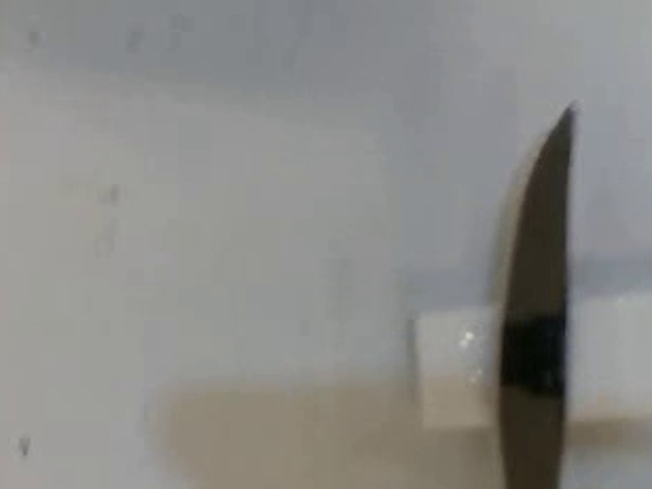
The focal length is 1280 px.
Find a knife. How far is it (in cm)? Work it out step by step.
Location: (530, 411)
Opposite edges: (501, 443), (562, 445)
Size in the image = sqrt((562 - 501)^2 + (445 - 443)^2) = 61 px
True size: about 1.5 cm
Depth = focal length * true size / size in the image = 1280 * 1.5 / 61 = 31.5 cm
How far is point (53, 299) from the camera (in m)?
0.37
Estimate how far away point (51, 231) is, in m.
0.37
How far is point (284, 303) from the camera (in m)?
0.35
